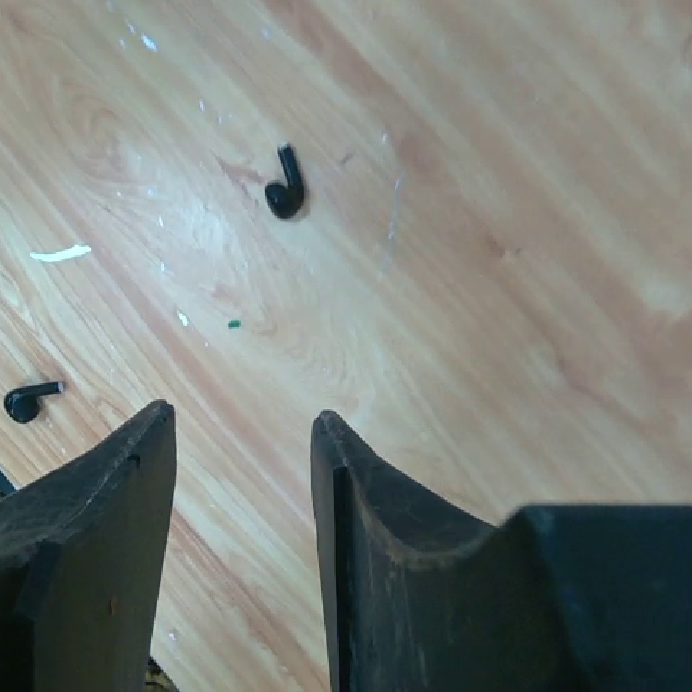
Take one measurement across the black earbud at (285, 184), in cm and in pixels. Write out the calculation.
Physical span ~ 3.1 cm
Edges: (285, 146), (285, 218)
Span in pixels = 218 - 146 = 72 px
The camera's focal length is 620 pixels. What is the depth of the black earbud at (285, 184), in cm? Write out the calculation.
Depth = focal length * physical span / span in pixels = 620 * 3.1 / 72 = 26.7 cm
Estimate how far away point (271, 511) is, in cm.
29.3
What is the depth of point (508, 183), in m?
0.246
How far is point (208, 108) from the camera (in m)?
0.275
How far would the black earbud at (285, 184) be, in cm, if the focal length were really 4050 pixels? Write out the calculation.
Depth = focal length * physical span / span in pixels = 4050 * 3.1 / 72 = 174.4 cm
